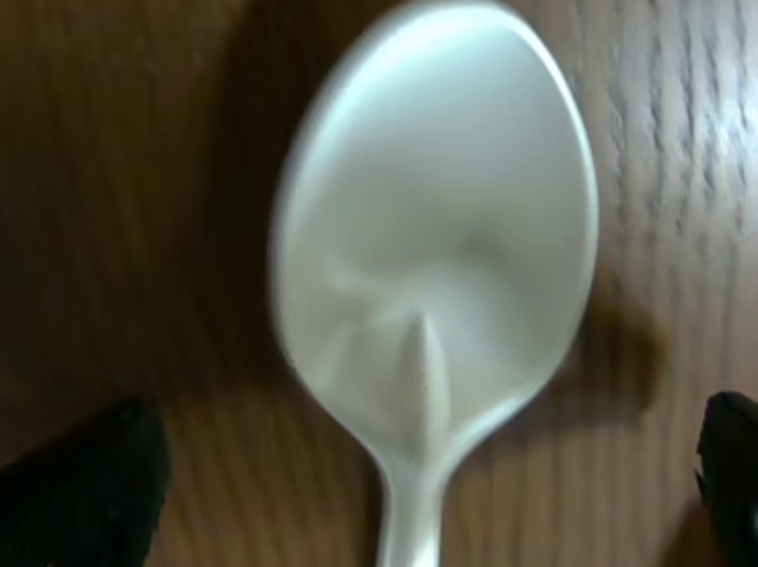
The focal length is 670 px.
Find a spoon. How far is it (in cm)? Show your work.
Pixel: (434, 218)
Edges: (269, 275), (586, 295)
Size in pixels = sqrt((586 - 269)^2 + (295 - 275)^2) = 318 px
True size: about 4.0 cm
Distance from the camera = focal length * true size / size in pixels = 670 * 4.0 / 318 = 8.4 cm
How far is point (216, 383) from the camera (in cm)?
9.3
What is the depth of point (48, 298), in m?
0.09
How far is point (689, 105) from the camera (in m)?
0.08
